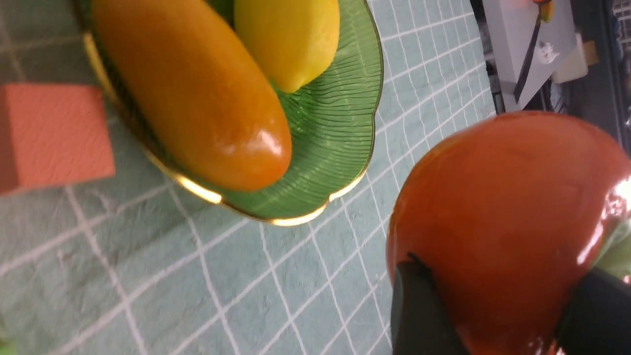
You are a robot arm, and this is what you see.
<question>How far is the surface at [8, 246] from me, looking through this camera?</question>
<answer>17.5 centimeters</answer>
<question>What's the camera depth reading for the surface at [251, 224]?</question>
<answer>28.2 centimeters</answer>
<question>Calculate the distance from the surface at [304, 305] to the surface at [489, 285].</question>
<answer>23.6 centimeters</answer>
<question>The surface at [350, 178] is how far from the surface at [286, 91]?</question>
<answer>7.3 centimeters</answer>
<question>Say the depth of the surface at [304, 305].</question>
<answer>31.6 centimeters</answer>
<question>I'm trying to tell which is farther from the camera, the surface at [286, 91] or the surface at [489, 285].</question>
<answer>the surface at [286, 91]</answer>
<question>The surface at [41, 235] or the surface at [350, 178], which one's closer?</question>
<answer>the surface at [41, 235]</answer>
